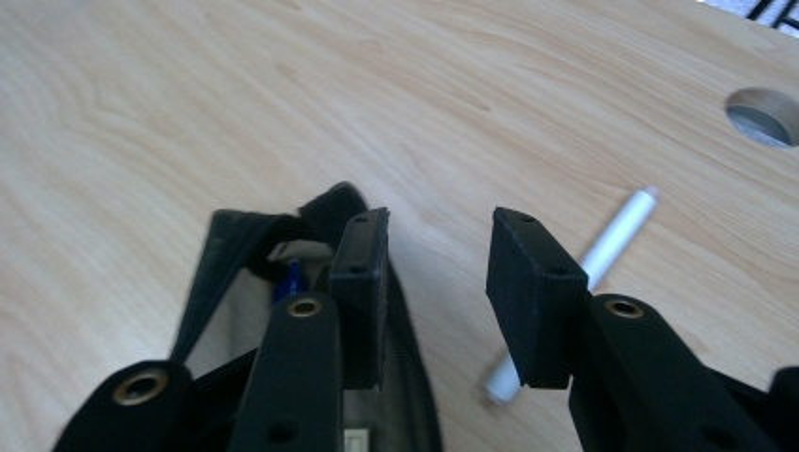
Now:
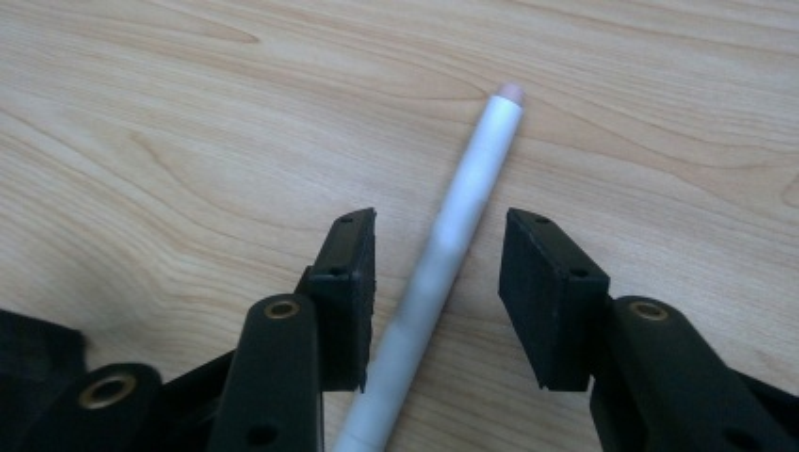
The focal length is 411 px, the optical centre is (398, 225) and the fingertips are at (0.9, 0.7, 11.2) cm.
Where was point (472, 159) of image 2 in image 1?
[618, 222]
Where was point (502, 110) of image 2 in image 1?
[643, 200]
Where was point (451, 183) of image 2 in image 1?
[601, 233]
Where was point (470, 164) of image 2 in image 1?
[616, 225]
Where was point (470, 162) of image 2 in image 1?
[616, 224]
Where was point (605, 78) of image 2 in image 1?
[713, 199]
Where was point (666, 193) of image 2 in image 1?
[736, 280]
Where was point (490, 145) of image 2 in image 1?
[632, 218]
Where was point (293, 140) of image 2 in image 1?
[503, 178]
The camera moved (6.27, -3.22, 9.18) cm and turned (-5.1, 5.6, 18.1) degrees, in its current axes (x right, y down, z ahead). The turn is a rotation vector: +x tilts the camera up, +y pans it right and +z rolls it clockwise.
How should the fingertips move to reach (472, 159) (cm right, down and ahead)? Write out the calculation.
In image 1: (618, 222)
Lens distortion: small
Corrected for the turn = (618, 222) rotated by (5.1, -5.6, -18.1) degrees = (555, 127)
Disparity in x = 555 - 472 = 83 px
Pixels from centre = 555 - 398 = 157 px
Depth = (focal length · move right - pixels from centre · move ahead) / disparity = (411 · 6.27 - 157 · 9.18) / 83 = (2576.97 - 1441.26) / 83 = 1135.71 / 83 = 13.7 cm
Right of the camera = (x - centre x) · depth / focal length = (472 - 398) · 13.7 / 411 = 2.5 cm
Down from the camera = (y - centre y) · depth / focal length = (159 - 225) · 13.7 / 411 = -2.2 cm
From the fingertips = (right, down, depth) - fingertips = (2.5, -2.2, 13.7) - (0.9, 0.7, 11.2) = (1.6, -2.9, 2.5) cm
Between the fingers? no
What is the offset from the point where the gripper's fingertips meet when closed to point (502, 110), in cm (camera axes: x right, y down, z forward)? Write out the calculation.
In image 1: (643, 200)
Lens distortion: small
Corrected for the turn = (643, 200) rotated by (5.1, -5.6, -18.1) degrees = (571, 99)
Disparity in x = 571 - 502 = 69 px
Pixels from centre = 571 - 398 = 173 px
Depth = (focal length · move right - pixels from centre · move ahead) / disparity = (411 · 6.27 - 173 · 9.18) / 69 = (2576.97 - 1588.14) / 69 = 988.83 / 69 = 14.3 cm
Right of the camera = (x - centre x) · depth / focal length = (502 - 398) · 14.3 / 411 = 3.6 cm
Down from the camera = (y - centre y) · depth / focal length = (110 - 225) · 14.3 / 411 = -4.0 cm
From the fingertips = (right, down, depth) - fingertips = (3.6, -4.0, 14.3) - (0.9, 0.7, 11.2) = (2.7, -4.7, 3.1) cm
Between the fingers? no
